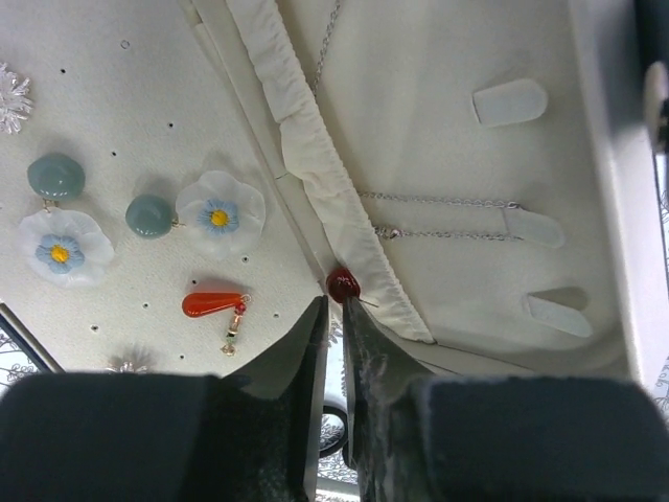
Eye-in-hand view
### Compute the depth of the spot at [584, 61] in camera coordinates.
0.058 m

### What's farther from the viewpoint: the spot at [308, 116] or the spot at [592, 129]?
the spot at [308, 116]

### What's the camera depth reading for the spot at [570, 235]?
0.077 m

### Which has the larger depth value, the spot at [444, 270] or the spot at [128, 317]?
the spot at [128, 317]

